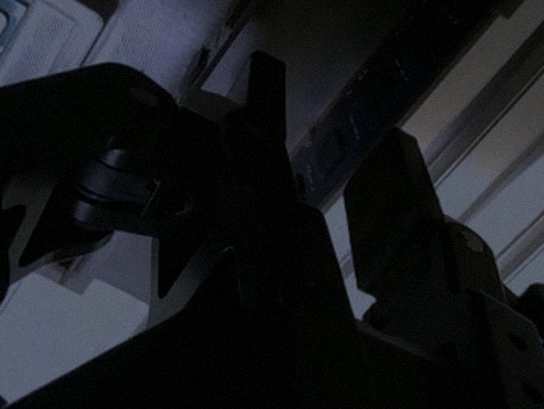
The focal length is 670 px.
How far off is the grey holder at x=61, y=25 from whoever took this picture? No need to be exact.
Seen from the camera, the grey holder at x=61, y=25 lies at a depth of 14 cm.
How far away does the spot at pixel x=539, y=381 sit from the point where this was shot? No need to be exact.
Along the camera's viewing axis, the spot at pixel x=539, y=381 is 9 cm out.
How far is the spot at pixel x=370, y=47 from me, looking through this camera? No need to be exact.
Seen from the camera, the spot at pixel x=370, y=47 lies at a depth of 15 cm.
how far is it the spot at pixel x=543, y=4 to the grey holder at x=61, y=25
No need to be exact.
Going straight from the spot at pixel x=543, y=4 to the grey holder at x=61, y=25 covers 11 cm.
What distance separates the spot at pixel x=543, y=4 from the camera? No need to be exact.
The camera is separated from the spot at pixel x=543, y=4 by 15 cm.
